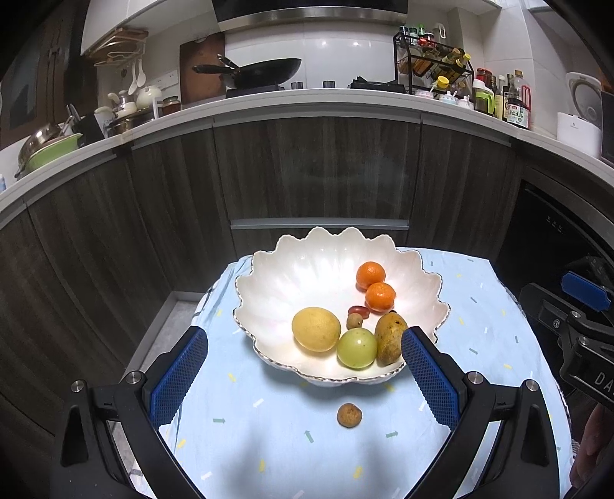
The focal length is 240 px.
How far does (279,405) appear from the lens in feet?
0.75

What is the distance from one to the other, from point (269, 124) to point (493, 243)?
0.87 meters

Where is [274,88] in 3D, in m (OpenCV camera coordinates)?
(-0.101, -0.600, 0.650)

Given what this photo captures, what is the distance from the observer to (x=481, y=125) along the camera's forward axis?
462mm

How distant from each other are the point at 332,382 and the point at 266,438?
102 mm

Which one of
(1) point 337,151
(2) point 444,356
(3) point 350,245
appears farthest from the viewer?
(1) point 337,151

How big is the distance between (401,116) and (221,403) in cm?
71.4

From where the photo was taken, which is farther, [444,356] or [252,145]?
[252,145]

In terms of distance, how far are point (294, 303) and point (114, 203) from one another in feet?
2.35

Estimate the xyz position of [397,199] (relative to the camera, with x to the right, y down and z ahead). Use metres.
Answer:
(0.279, -0.185, 0.651)

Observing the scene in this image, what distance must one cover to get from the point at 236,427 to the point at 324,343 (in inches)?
5.56

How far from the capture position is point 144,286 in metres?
0.78

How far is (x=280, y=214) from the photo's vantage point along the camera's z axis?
0.72m

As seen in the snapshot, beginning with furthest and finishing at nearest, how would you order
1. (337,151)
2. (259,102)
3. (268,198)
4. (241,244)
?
(241,244), (268,198), (337,151), (259,102)

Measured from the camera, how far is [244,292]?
0.997 feet

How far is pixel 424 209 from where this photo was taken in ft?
2.15

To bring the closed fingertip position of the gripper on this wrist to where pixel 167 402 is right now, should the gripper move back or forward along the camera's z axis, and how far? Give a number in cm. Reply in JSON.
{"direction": "back", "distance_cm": 6.9}

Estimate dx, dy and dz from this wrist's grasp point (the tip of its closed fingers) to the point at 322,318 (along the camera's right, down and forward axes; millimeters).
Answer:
(21, 29, 133)

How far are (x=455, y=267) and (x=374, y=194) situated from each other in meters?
0.34

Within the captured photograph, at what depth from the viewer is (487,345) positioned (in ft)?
0.84

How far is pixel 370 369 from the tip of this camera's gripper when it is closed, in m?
0.16

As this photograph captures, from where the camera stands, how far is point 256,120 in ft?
1.79

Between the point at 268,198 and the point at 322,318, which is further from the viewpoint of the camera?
the point at 268,198

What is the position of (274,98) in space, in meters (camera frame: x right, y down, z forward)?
(-0.074, -0.413, 0.491)

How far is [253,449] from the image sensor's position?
18.4 cm

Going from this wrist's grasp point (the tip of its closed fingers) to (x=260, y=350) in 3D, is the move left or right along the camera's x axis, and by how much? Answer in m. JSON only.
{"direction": "left", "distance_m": 0.044}

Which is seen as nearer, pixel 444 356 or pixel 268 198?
pixel 444 356
